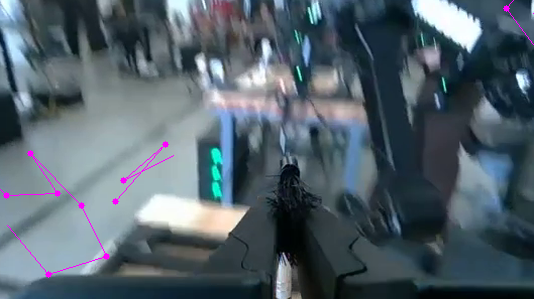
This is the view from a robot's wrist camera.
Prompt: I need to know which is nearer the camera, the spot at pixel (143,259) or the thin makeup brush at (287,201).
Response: The thin makeup brush at (287,201)

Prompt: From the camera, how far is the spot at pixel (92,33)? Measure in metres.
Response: 4.00 meters

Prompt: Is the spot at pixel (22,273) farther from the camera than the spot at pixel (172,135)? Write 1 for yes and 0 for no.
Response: 0

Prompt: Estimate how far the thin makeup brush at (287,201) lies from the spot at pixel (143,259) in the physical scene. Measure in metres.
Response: 0.43 meters

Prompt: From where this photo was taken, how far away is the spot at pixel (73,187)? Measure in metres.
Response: 2.11 meters

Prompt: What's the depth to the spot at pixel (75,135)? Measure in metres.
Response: 2.90 meters

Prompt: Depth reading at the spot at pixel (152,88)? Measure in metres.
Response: 4.47 meters

